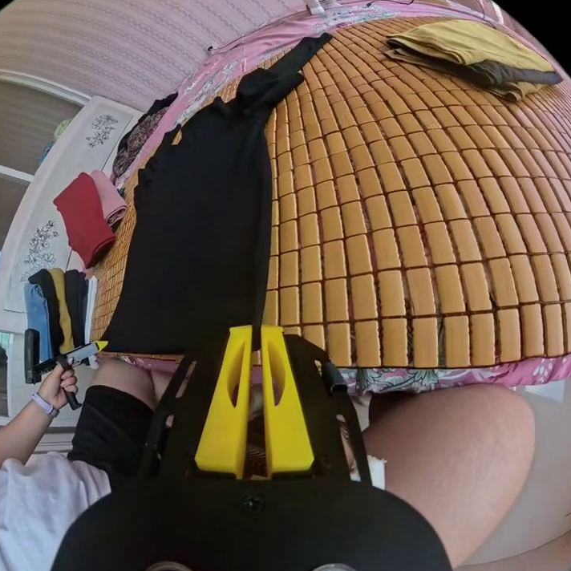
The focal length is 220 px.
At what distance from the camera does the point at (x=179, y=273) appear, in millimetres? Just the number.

311

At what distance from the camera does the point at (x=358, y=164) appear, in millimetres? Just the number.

213

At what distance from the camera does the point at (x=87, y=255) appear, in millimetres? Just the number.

574

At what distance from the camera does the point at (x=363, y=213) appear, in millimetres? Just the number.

196

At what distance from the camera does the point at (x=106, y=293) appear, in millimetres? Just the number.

520

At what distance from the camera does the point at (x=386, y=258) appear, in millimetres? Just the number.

174

